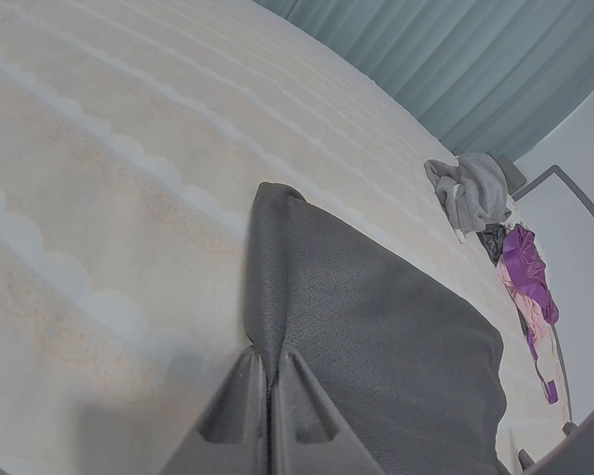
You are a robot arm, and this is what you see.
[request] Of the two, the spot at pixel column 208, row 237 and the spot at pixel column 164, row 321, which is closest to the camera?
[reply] Between the spot at pixel column 208, row 237 and the spot at pixel column 164, row 321, the lens is nearest to the spot at pixel column 164, row 321.
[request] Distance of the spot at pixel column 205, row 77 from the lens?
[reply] The z-distance from the camera to the spot at pixel column 205, row 77 is 20.2 cm.
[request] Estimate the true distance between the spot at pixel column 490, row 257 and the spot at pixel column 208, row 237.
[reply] Measured point to point, the spot at pixel column 490, row 257 and the spot at pixel column 208, row 237 are 59.8 cm apart.
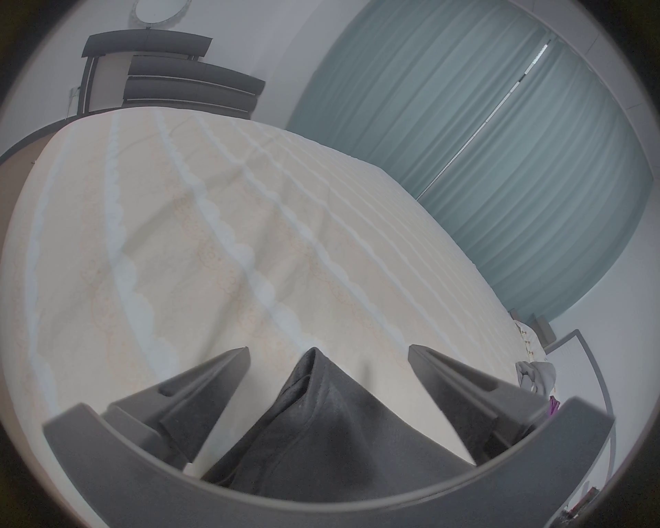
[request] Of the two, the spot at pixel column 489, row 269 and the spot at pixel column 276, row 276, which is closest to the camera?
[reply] Between the spot at pixel column 489, row 269 and the spot at pixel column 276, row 276, the lens is nearest to the spot at pixel column 276, row 276.
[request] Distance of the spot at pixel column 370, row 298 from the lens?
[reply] The z-distance from the camera to the spot at pixel column 370, row 298 is 17.5 cm.
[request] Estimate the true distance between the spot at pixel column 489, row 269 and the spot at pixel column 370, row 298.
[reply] Measured point to point, the spot at pixel column 489, row 269 and the spot at pixel column 370, row 298 are 157.4 cm apart.
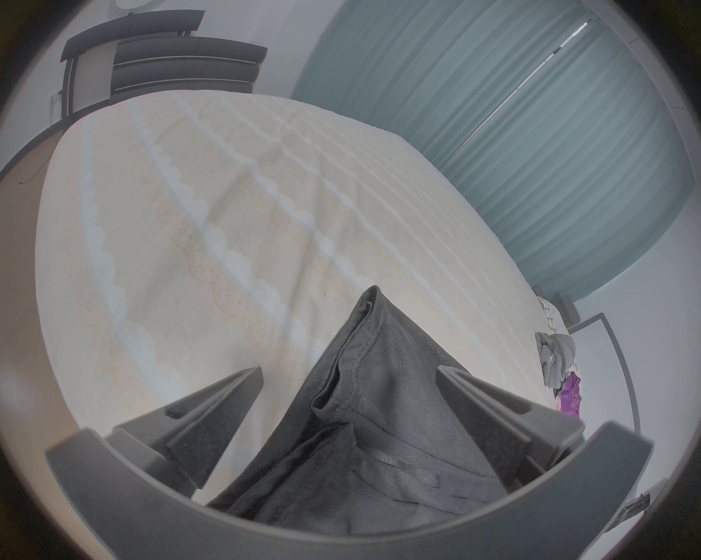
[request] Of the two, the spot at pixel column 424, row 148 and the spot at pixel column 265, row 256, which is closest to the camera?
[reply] Between the spot at pixel column 424, row 148 and the spot at pixel column 265, row 256, the lens is nearest to the spot at pixel column 265, row 256.
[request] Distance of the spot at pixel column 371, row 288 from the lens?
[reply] The z-distance from the camera to the spot at pixel column 371, row 288 is 16.5 cm.
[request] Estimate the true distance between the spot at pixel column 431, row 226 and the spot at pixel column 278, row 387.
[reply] Measured point to point, the spot at pixel column 431, row 226 and the spot at pixel column 278, row 387 are 35.4 cm apart.
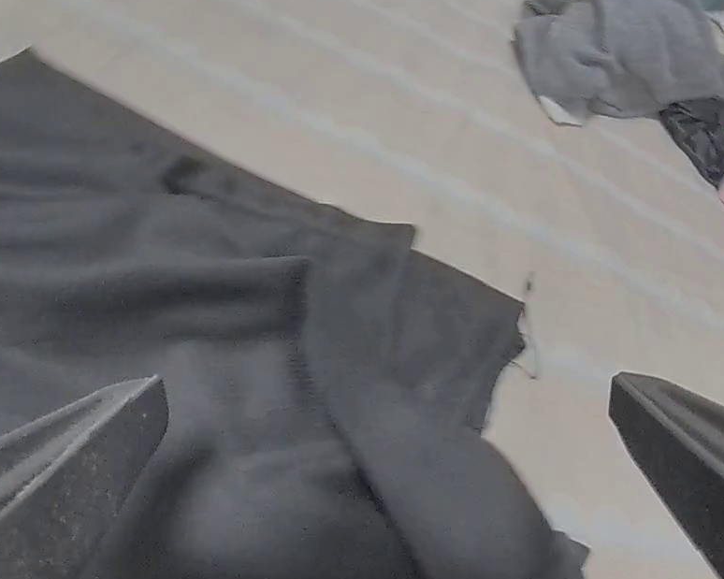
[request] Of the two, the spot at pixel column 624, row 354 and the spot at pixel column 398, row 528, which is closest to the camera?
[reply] Between the spot at pixel column 624, row 354 and the spot at pixel column 398, row 528, the lens is nearest to the spot at pixel column 398, row 528.
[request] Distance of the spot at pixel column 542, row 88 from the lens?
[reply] The z-distance from the camera to the spot at pixel column 542, row 88 is 33.9 cm.
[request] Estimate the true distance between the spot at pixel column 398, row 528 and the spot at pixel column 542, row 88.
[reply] Measured point to point, the spot at pixel column 398, row 528 and the spot at pixel column 542, row 88 are 32.1 cm apart.
